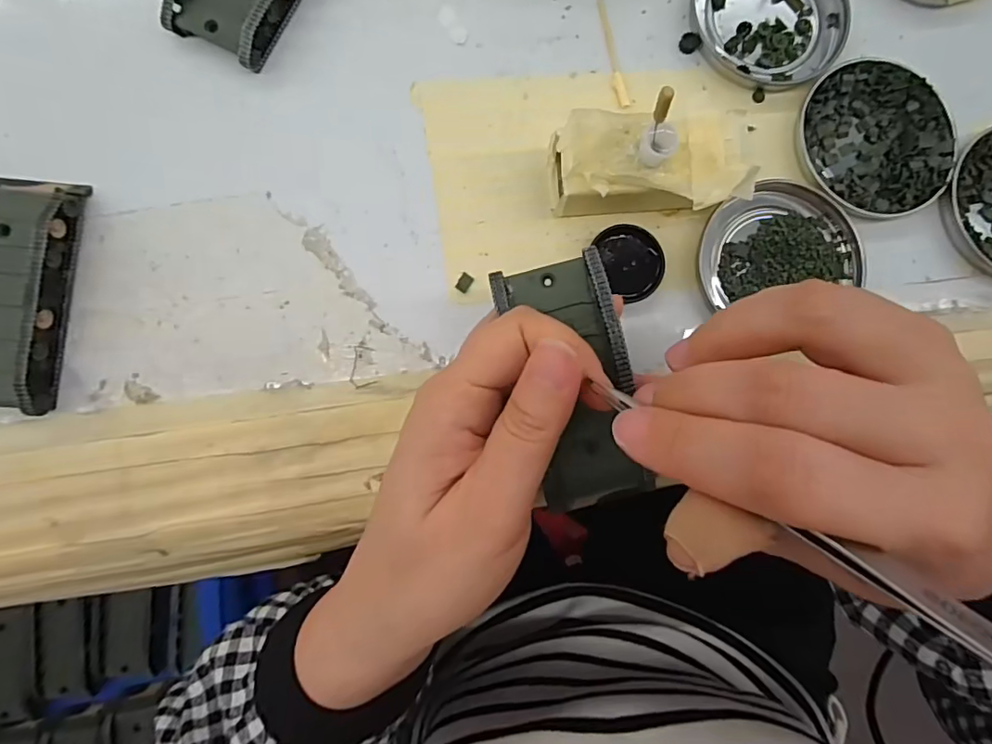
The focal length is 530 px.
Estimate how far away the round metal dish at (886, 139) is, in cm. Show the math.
Opposite edges: (877, 59), (877, 219)
Physical size ≈ 7.9 cm
Size in pixels = 219 - 59 = 160 px
Distance from the camera = focal length · physical size / size in pixels = 530 · 7.9 / 160 = 26.2 cm
